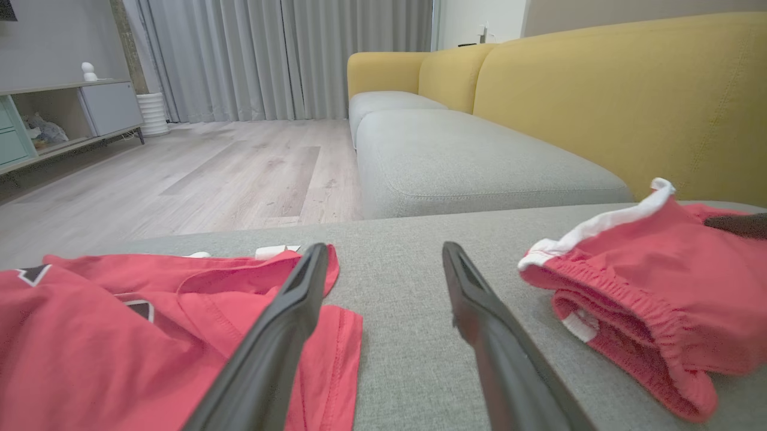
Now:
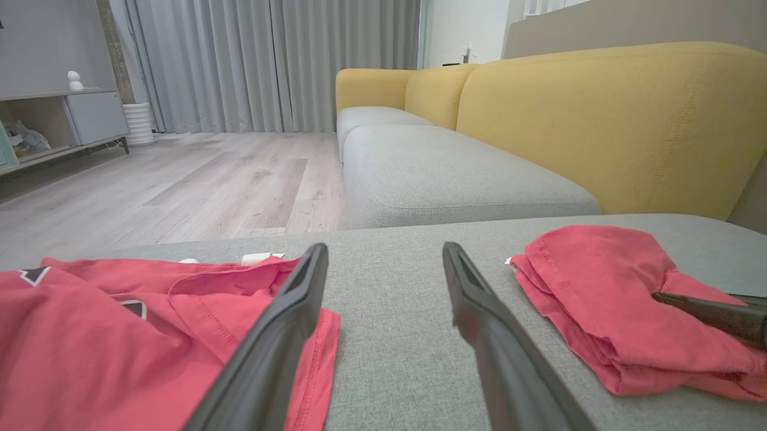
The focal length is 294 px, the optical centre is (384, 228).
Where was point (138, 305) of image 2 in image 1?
[144, 306]
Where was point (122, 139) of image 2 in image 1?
[137, 129]
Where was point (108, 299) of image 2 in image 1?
[112, 300]
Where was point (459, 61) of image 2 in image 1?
[475, 41]
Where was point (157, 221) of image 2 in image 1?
[173, 210]
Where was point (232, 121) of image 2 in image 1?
[244, 109]
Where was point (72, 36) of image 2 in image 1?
[84, 27]
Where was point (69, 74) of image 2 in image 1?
[83, 65]
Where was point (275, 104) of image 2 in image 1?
[287, 91]
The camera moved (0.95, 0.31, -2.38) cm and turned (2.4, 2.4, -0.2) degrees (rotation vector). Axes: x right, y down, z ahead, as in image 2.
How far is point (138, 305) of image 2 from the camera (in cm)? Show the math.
Same point in image 1: (144, 306)
Lens distortion: too large to triangulate
Depth ≈ 20.0 cm
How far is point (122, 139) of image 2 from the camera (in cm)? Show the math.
Same point in image 1: (137, 129)
Lens distortion: too large to triangulate
Depth ≈ 226.0 cm
